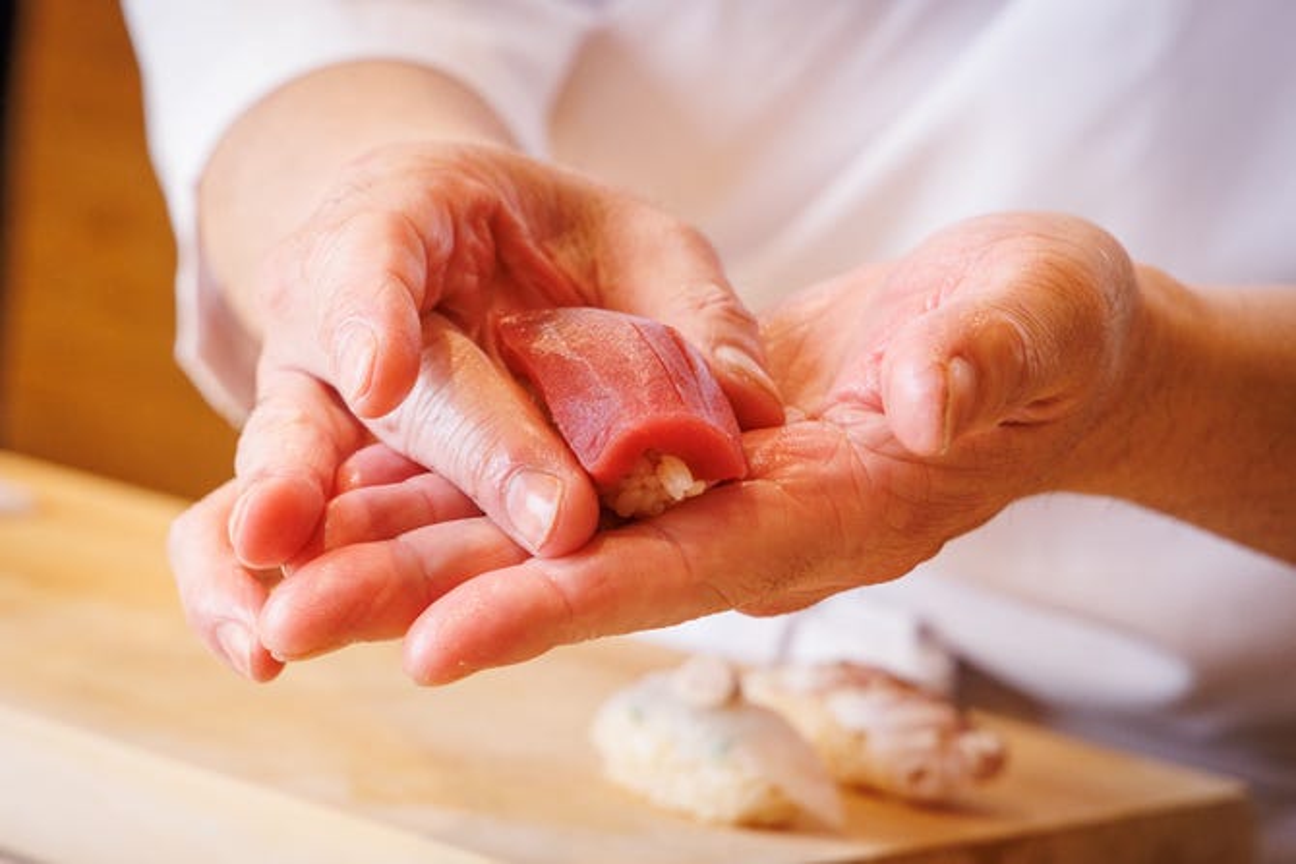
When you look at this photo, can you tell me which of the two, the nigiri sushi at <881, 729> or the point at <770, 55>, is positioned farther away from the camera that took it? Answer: the point at <770, 55>
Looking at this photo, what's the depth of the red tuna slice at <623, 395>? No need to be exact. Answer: 16 inches
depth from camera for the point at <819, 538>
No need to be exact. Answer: 16 inches
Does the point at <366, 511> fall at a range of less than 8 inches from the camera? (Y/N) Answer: N
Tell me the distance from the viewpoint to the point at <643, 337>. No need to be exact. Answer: 17 inches
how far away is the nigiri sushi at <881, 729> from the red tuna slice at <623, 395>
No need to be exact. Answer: 6 inches
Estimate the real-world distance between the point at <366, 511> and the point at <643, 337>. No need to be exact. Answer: 2 inches
